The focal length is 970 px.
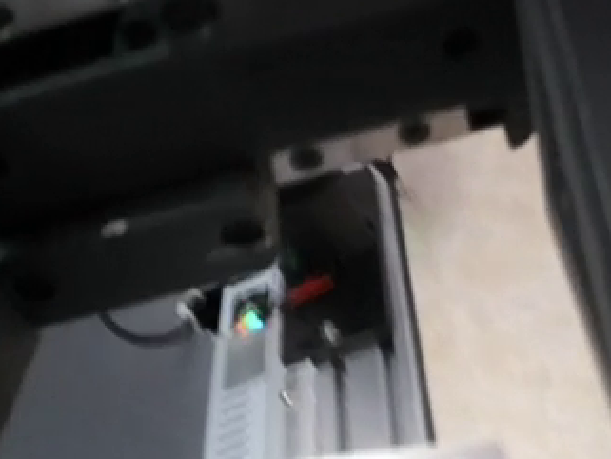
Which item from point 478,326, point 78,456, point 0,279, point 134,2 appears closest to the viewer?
point 134,2

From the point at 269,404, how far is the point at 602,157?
468 millimetres

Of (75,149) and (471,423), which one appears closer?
(75,149)

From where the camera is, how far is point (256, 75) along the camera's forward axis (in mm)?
150

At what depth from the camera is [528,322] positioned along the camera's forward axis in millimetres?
519

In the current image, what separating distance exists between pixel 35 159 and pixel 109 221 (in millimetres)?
17

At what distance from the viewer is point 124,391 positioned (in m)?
0.626

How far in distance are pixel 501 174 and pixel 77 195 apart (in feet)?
1.686

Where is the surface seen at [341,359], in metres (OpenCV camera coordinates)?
(0.021, 0.075, 0.561)

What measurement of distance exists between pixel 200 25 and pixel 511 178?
52.7 cm

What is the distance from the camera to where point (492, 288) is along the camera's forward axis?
0.556 m

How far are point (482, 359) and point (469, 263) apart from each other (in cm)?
8.8

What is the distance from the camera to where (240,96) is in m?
0.153

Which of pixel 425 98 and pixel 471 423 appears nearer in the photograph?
pixel 425 98

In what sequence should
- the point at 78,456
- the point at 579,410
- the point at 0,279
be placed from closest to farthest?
1. the point at 0,279
2. the point at 579,410
3. the point at 78,456

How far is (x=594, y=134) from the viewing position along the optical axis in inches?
4.01

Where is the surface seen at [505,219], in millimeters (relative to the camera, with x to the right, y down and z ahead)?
(126, -6, 605)

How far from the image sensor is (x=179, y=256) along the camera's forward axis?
0.550 ft

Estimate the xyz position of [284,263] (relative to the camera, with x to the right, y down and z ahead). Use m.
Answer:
(-0.014, 0.023, 0.640)

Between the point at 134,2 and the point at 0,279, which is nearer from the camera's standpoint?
the point at 134,2

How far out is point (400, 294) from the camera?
59.0 centimetres

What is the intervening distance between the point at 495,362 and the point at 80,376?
0.303 m

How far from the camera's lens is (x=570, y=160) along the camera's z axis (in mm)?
104
